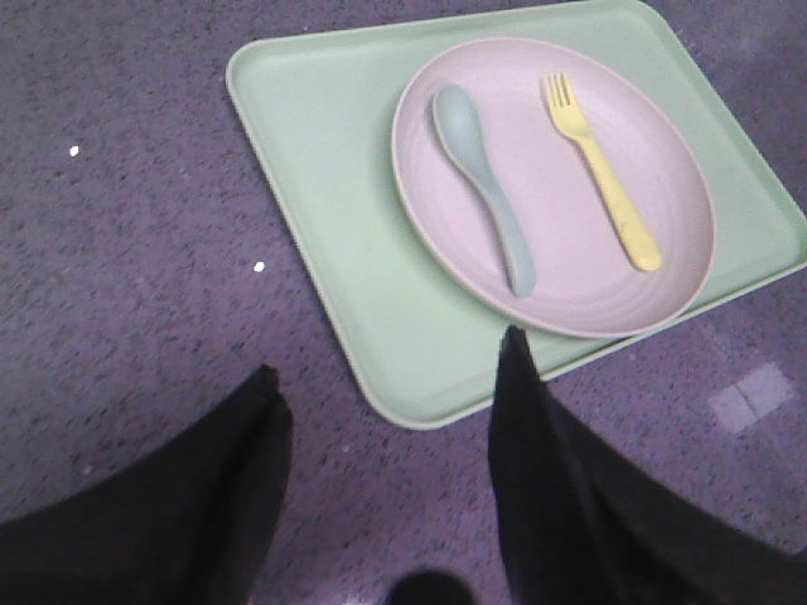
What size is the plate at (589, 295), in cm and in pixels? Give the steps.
True size ≈ 22.5 cm
Edge pixels: (427, 63), (677, 313)
Size in pixels = sqrt((677 - 427)^2 + (313 - 63)^2) = 354 px
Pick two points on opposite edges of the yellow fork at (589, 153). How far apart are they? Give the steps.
True size ≈ 15.9 cm
Edge pixels: (548, 76), (651, 270)
Size in pixels = sqrt((651 - 548)^2 + (270 - 76)^2) = 220 px
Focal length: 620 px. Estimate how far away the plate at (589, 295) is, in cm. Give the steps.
Distance from the camera = focal length * true size / size in pixels = 620 * 22.5 / 354 = 39.4 cm
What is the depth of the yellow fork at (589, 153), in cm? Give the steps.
Distance from the camera = focal length * true size / size in pixels = 620 * 15.9 / 220 = 44.8 cm
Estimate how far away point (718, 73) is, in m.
0.55
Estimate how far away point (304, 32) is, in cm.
43.2
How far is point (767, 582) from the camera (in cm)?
6.1
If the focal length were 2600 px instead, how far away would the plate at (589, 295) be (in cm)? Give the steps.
Distance from the camera = focal length * true size / size in pixels = 2600 * 22.5 / 354 = 165.3 cm
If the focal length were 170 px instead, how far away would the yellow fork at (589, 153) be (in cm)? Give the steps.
Distance from the camera = focal length * true size / size in pixels = 170 * 15.9 / 220 = 12.3 cm
